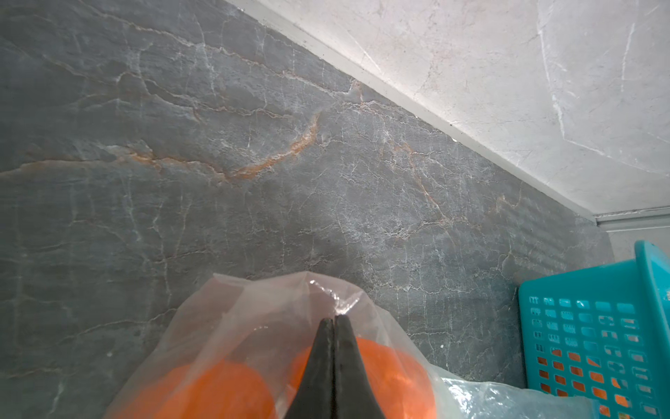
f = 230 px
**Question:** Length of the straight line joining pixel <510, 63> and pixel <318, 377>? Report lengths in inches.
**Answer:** 11.5

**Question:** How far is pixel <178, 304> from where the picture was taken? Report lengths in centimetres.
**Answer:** 11.4

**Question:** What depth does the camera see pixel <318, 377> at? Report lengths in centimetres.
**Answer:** 6.5

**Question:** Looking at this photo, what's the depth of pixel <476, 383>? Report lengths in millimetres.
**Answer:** 207

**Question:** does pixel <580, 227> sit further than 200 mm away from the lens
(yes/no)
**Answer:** yes

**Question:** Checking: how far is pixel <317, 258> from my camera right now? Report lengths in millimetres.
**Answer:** 155

